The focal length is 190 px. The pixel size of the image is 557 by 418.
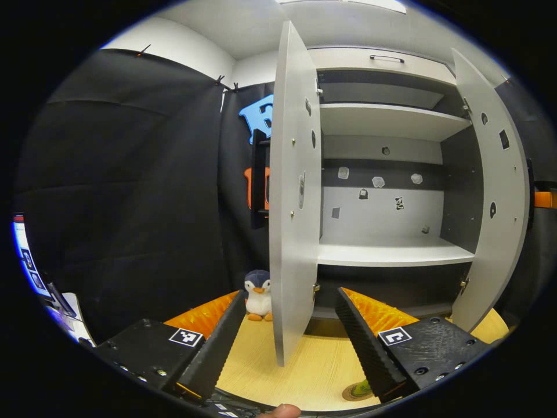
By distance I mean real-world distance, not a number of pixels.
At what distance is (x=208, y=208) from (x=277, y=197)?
2.792 ft

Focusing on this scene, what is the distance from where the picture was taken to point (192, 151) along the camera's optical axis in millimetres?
827

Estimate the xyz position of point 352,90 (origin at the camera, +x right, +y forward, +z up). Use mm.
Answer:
(254, 503, 494)

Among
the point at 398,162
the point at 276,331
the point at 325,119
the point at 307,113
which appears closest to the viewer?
the point at 276,331

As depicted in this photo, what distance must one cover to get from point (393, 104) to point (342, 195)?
504mm

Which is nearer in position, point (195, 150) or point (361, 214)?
point (361, 214)

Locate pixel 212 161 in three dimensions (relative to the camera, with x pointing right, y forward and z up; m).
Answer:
(-0.363, 0.941, 0.291)

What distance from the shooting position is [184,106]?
0.726 m

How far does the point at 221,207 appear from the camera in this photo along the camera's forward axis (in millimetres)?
1032

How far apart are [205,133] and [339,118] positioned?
71.3cm

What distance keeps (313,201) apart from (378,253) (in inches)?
10.96

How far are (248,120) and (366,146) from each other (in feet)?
2.362

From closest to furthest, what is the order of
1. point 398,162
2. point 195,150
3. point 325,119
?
point 325,119 → point 398,162 → point 195,150

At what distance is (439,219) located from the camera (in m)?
0.530

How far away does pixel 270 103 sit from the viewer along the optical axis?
946 mm

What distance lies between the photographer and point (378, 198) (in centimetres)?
61.9

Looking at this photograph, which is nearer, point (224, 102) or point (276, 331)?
point (276, 331)

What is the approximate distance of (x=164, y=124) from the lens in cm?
66.5

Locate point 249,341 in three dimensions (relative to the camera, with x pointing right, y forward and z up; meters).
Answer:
(-0.110, 0.456, -0.487)

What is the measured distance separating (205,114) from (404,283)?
1.306 m

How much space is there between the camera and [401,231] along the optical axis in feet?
1.967

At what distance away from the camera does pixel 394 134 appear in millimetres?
534

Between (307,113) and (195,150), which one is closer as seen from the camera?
(307,113)
